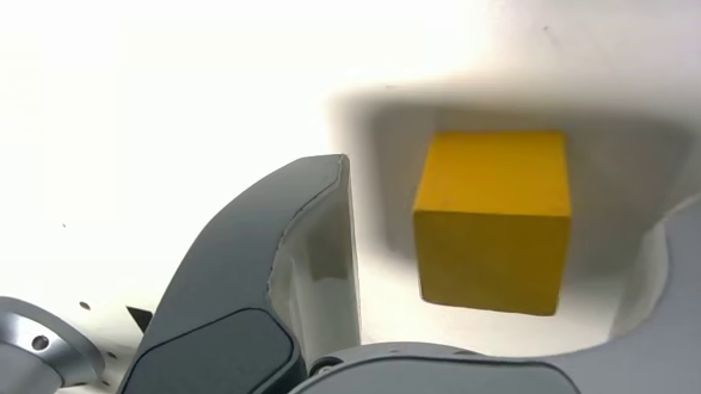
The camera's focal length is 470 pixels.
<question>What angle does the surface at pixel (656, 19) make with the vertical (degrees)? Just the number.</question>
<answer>90</answer>
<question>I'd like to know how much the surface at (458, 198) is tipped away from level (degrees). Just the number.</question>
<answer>86</answer>
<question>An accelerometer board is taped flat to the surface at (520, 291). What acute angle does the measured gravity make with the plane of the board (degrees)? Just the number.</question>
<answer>81</answer>
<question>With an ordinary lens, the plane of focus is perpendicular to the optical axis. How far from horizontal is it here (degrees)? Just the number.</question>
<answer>43</answer>
